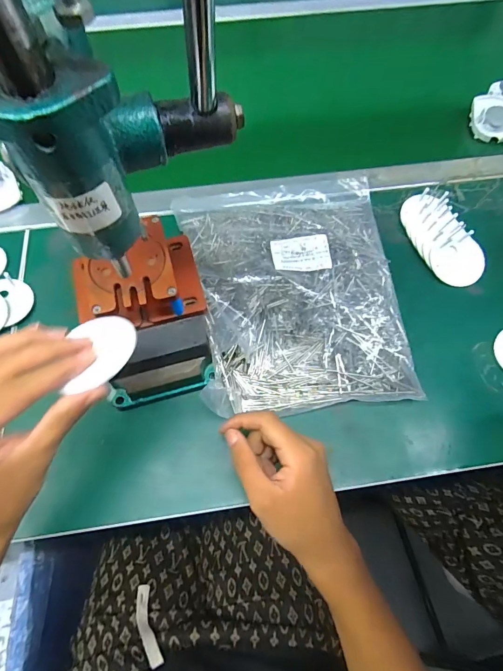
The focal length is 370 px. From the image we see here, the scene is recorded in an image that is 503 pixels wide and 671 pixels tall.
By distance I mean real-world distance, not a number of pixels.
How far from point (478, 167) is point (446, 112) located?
0.428 feet

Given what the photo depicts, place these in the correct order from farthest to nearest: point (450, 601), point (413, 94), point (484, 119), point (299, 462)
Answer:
point (450, 601), point (413, 94), point (484, 119), point (299, 462)

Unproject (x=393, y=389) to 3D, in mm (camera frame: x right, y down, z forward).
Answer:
(138, 52, 364)

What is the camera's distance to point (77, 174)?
0.178 metres

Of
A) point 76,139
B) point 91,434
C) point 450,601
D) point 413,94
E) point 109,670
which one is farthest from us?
point 450,601

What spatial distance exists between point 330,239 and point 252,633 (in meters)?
0.428

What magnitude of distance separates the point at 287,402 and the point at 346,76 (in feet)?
1.922

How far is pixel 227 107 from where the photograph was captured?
208 mm

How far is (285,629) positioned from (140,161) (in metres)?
0.473

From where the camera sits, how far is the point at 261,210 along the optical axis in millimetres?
430

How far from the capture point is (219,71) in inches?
25.85

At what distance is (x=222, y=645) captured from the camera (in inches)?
15.44

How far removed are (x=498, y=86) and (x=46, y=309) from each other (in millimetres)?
704

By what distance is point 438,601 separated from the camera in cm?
77.4

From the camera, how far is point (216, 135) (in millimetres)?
215

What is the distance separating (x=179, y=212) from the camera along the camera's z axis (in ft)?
1.435

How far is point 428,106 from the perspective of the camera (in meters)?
0.578

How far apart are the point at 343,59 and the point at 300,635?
0.828m

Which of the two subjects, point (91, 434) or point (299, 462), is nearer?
point (299, 462)

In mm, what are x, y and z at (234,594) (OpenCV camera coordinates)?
(-20, 310, 447)

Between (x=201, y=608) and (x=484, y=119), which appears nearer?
(x=201, y=608)

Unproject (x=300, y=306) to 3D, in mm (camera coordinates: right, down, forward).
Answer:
(49, -29, 376)
